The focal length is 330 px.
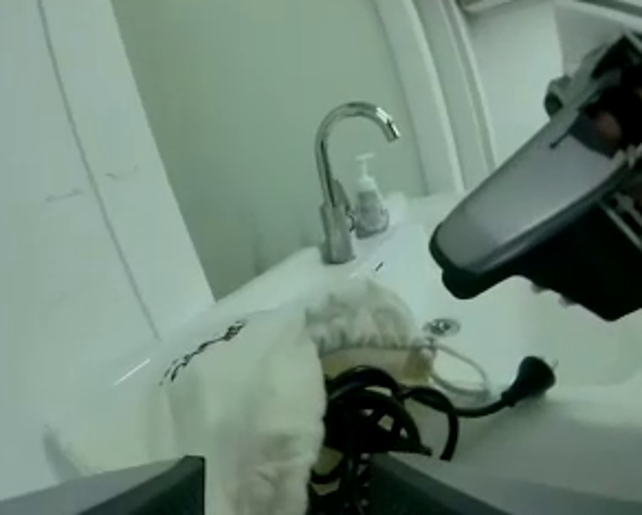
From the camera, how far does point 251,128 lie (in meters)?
0.728

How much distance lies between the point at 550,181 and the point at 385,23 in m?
1.934

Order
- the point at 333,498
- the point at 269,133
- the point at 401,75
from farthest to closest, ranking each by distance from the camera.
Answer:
the point at 401,75, the point at 269,133, the point at 333,498

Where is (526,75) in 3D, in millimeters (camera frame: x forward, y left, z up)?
(3352, -2347, 2098)

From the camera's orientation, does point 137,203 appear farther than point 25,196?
Yes

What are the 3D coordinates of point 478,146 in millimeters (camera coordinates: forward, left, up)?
(2468, -1218, 874)

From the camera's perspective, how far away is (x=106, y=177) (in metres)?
0.325

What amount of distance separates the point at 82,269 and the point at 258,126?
560 millimetres

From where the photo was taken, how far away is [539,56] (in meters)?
3.228

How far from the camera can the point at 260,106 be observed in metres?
0.764

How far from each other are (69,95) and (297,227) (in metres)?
0.580

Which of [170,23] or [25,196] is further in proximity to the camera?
[170,23]

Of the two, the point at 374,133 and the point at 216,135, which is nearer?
the point at 216,135

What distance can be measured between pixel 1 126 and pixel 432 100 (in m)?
1.800

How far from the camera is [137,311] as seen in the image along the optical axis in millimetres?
341

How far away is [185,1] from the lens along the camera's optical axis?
606 millimetres

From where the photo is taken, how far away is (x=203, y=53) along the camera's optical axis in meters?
0.636

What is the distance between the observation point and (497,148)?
11.140ft

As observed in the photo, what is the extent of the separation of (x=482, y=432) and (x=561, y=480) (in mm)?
57

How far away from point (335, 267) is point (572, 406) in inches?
17.25

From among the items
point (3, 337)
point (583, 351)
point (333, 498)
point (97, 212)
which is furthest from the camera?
point (583, 351)

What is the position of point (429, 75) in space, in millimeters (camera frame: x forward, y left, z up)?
(1624, -569, 943)

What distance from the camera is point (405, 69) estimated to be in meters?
1.638
